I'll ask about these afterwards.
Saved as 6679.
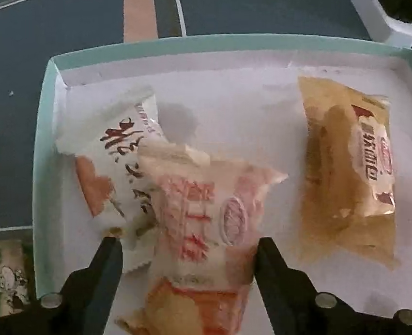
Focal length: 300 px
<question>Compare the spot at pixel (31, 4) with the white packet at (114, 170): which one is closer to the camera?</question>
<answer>The white packet at (114, 170)</answer>
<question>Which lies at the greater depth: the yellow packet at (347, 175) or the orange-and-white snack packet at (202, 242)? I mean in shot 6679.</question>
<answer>The yellow packet</answer>
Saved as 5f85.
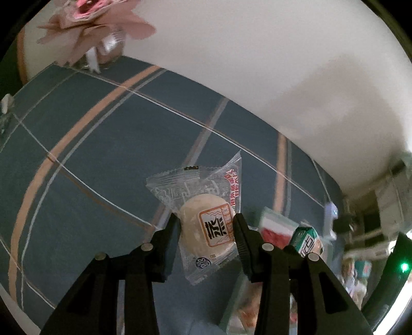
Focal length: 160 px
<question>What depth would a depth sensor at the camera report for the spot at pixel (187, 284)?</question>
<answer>18.5 cm</answer>
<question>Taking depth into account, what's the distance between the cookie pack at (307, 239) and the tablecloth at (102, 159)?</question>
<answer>31.5 cm</answer>
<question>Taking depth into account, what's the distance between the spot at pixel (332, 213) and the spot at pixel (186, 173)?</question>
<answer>47.4 cm</answer>
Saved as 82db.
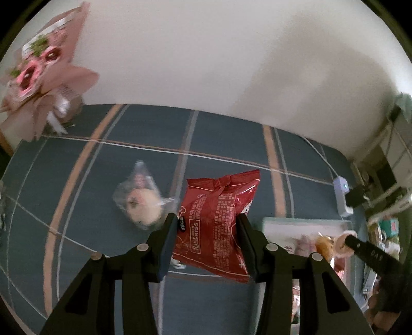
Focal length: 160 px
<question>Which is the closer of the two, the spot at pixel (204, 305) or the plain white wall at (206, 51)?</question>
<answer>The spot at pixel (204, 305)</answer>
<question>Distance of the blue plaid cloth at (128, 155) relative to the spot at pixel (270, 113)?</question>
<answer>37.4 cm</answer>
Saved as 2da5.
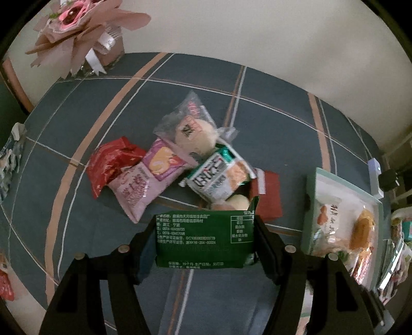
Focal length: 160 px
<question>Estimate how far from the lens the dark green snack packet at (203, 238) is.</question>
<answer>9.1 cm</answer>
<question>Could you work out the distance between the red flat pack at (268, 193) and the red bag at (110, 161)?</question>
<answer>20.0 cm</answer>
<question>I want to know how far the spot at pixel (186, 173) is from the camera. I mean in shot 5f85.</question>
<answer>13.0 cm</answer>
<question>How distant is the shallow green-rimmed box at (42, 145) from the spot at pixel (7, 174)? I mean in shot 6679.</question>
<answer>4.5 cm</answer>
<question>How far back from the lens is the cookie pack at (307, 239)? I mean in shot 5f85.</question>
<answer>16.1 cm</answer>
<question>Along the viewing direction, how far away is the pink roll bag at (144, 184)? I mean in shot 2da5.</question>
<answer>16.2 cm</answer>
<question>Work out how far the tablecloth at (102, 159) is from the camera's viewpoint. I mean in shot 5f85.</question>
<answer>20.8 cm</answer>
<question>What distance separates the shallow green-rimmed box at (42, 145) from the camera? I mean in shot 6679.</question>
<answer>14.1 cm</answer>
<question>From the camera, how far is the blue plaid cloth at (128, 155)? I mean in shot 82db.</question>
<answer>29.5 cm</answer>
